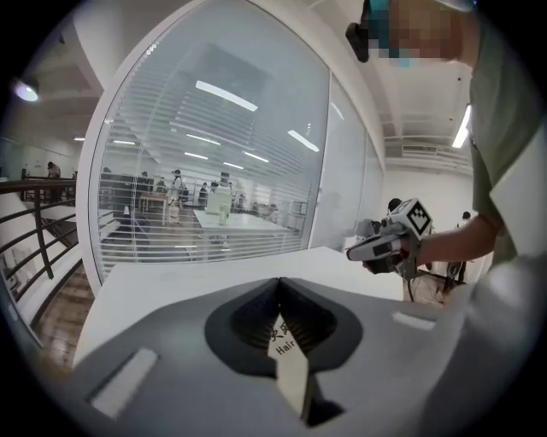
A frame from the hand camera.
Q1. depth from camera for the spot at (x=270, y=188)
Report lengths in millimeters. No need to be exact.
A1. ~596 mm

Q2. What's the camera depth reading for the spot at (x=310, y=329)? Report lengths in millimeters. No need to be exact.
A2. ~61 mm

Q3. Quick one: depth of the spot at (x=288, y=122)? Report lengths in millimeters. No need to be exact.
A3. ~584 mm

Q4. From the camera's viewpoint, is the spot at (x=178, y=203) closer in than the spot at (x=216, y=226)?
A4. yep

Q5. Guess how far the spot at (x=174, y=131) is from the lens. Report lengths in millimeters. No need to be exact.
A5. ~310 mm

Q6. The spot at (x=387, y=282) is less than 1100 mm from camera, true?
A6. yep

